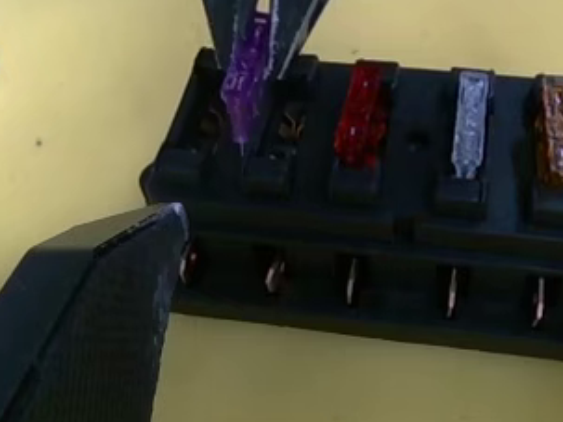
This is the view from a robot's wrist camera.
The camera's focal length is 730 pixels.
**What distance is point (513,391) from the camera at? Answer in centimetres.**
12.8

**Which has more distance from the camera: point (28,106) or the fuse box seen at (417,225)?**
point (28,106)

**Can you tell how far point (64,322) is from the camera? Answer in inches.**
2.7

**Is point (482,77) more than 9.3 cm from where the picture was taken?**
Yep

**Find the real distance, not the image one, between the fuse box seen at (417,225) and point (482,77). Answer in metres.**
0.030

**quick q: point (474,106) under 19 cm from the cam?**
Yep

